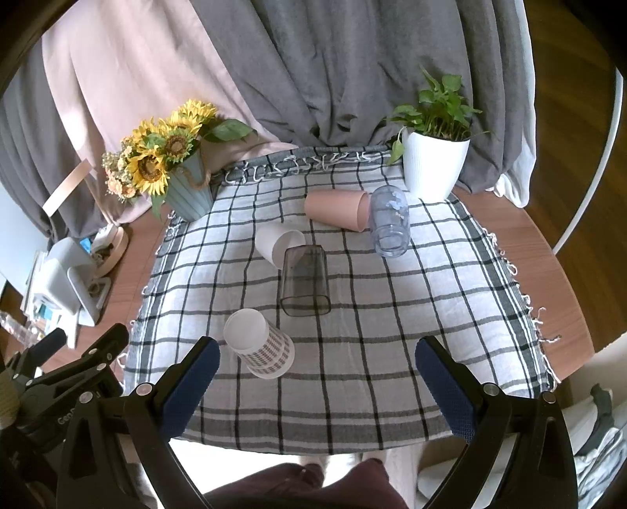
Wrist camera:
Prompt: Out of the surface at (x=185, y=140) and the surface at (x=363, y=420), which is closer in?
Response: surface at (x=363, y=420)

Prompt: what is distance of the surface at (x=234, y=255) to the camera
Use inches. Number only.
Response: 17.4

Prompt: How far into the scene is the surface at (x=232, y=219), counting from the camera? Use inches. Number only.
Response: 20.1

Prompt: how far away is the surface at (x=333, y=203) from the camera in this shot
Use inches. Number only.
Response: 15.9

